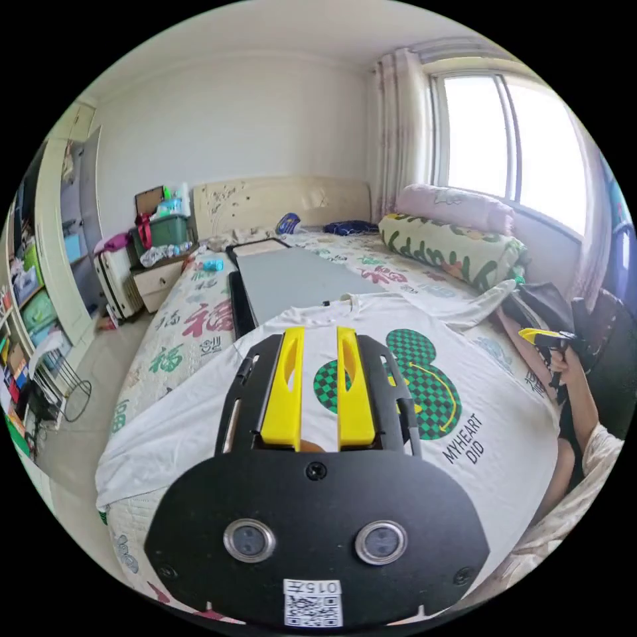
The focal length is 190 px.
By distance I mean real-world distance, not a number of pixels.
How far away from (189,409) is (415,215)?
2713 mm

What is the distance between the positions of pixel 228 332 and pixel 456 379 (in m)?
1.012

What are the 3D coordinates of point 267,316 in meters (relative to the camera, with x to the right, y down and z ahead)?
(-0.275, -0.037, 0.932)

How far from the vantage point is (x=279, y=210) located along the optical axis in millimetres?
3091

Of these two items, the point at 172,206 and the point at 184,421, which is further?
the point at 172,206

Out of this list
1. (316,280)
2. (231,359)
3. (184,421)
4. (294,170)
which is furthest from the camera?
(294,170)

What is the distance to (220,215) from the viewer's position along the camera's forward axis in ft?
8.958

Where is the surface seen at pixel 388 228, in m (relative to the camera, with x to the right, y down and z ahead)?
(0.879, -1.227, 2.149)

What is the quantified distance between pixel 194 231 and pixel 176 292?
2.275m

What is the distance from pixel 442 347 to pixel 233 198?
3.702m

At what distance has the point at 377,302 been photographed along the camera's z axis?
3.356ft

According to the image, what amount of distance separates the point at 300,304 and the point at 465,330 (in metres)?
0.947

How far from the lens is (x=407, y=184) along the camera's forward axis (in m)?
2.442

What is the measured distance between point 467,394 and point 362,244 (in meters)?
2.428

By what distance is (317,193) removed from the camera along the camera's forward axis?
3.183 metres

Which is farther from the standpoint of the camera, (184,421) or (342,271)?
(342,271)

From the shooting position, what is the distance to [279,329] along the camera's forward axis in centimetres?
81.7

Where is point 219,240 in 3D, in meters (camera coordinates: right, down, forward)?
(-1.534, -1.251, 2.416)

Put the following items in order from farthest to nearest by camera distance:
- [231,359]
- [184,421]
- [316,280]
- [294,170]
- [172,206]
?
1. [294,170]
2. [172,206]
3. [316,280]
4. [231,359]
5. [184,421]

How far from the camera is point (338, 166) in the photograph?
3.019 meters

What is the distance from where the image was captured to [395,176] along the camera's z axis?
259.1 cm

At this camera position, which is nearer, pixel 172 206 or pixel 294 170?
pixel 172 206

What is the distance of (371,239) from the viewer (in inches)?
112.30
